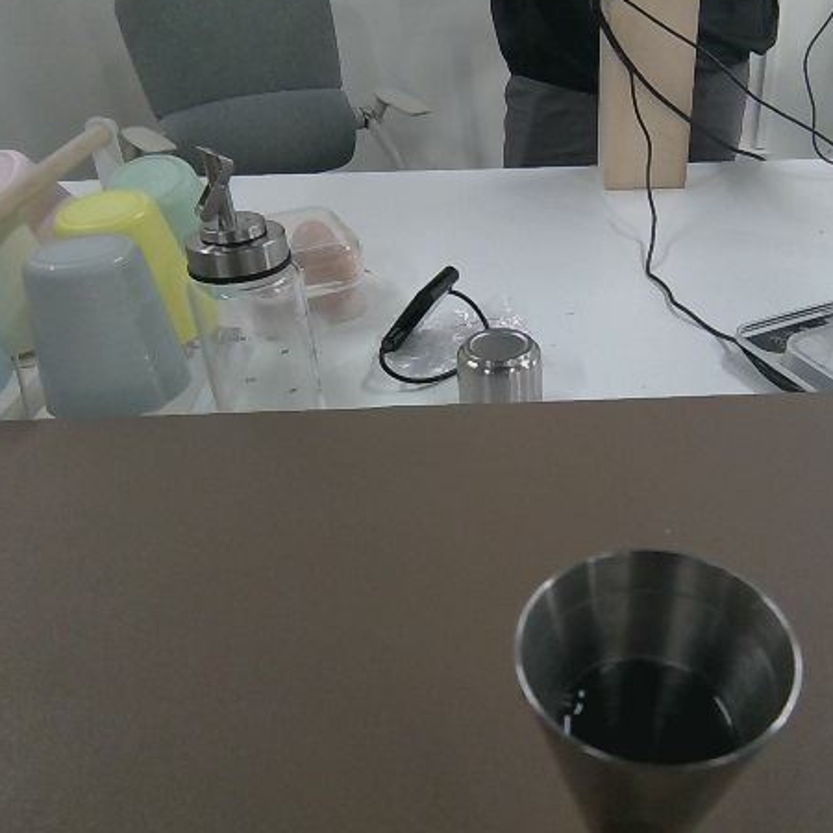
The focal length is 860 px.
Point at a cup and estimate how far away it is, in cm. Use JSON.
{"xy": [658, 665], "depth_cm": 16.8}
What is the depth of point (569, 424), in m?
0.406
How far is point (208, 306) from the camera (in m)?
0.440
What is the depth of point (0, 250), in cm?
49.2
